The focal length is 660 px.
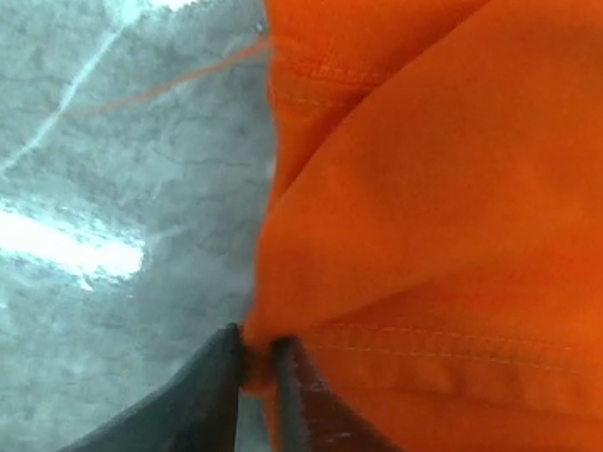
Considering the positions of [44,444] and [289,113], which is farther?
[44,444]

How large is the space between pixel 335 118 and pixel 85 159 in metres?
0.056

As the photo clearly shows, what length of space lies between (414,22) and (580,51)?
0.032 m

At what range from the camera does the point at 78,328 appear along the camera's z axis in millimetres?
155

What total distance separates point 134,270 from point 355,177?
57 mm

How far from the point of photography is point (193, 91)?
0.474 feet

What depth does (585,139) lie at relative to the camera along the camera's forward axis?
0.448ft

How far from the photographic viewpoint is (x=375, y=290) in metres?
0.143

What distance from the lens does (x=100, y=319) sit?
6.11 inches

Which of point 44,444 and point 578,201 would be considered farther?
point 44,444

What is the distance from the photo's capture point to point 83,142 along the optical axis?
0.475ft

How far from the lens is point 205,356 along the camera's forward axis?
0.124 m

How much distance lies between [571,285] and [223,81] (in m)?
0.091

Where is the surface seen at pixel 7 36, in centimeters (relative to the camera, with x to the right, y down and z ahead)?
(-6.1, -4.0, 13.8)

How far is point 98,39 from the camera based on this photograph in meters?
0.140

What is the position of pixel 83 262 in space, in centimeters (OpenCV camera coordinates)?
(-5.1, 0.8, 15.2)

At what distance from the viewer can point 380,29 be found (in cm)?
13.3

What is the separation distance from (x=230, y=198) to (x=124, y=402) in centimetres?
5.9

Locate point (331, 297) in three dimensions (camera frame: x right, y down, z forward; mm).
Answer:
(6, 16, 142)

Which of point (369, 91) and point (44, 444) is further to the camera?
point (44, 444)

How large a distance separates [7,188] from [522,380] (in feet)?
0.417
